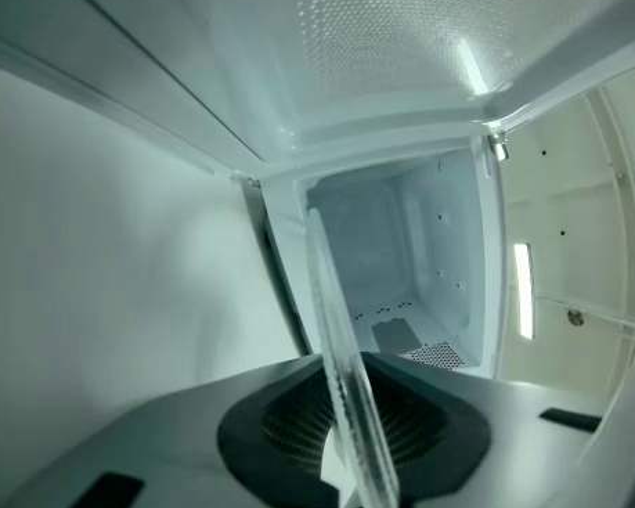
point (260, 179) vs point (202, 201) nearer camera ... point (202, 201)
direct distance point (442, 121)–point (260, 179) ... 6 inches
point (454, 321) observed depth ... 11 inches
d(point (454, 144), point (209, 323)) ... 9 inches
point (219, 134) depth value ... 3 inches
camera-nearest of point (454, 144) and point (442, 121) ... point (442, 121)
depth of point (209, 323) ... 4 inches
